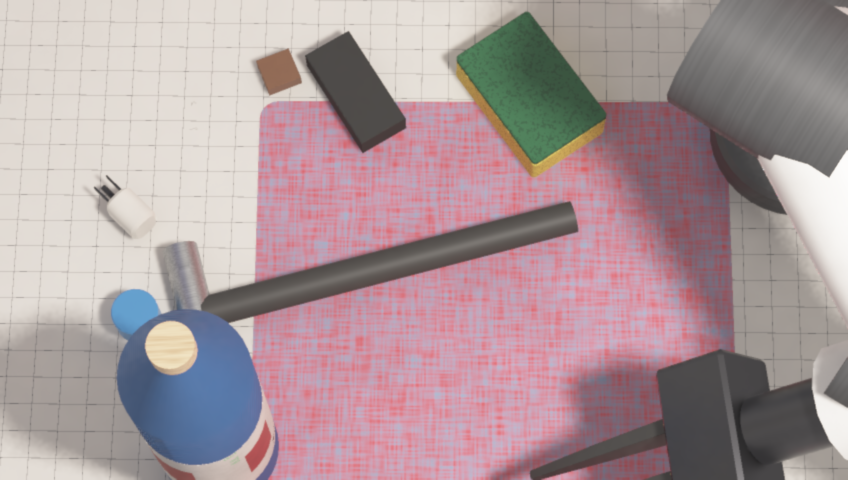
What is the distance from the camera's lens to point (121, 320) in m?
1.633

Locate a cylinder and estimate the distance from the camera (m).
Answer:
(133, 311), 1.635 m

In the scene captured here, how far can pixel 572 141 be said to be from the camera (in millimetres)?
1667

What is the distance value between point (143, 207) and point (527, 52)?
1.039ft

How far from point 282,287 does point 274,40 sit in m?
0.212

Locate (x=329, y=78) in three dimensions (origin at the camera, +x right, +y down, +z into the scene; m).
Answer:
(-0.073, -0.125, 1.691)

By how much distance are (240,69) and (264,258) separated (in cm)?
15.7

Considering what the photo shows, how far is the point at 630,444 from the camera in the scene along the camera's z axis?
1.459 metres

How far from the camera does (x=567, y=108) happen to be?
1667 mm

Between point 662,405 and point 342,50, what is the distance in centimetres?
43.1

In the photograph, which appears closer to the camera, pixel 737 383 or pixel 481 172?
pixel 737 383

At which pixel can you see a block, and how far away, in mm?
(279,71), 1705 mm

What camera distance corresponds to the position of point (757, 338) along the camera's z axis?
5.423ft

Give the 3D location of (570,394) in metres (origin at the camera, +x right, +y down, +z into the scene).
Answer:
(0.110, 0.116, 1.641)

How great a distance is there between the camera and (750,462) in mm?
1392

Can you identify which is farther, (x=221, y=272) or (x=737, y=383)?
(x=221, y=272)

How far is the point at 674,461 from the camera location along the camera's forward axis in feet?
4.643

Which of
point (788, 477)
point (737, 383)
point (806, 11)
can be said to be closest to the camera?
point (806, 11)

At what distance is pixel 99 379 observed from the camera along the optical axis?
5.408ft
